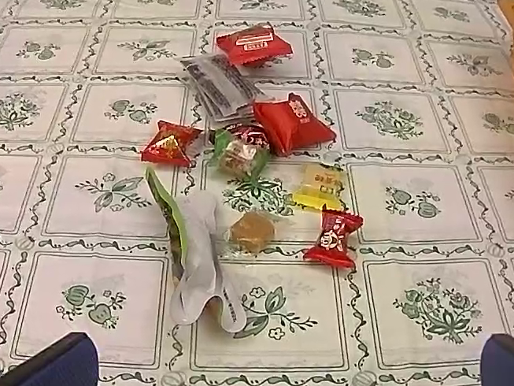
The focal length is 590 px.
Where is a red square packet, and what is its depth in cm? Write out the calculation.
Location: (247, 47)
Edges: (226, 54), (281, 37)
Size in pixels = √((281 − 226)² + (54 − 37)²) = 58 px
True size ≈ 4.7 cm
Depth = focal length × true size ÷ size in pixels = 590 × 4.7 ÷ 58 = 47.8 cm
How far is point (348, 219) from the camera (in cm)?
36.1
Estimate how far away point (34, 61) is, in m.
0.478
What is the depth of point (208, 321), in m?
0.322
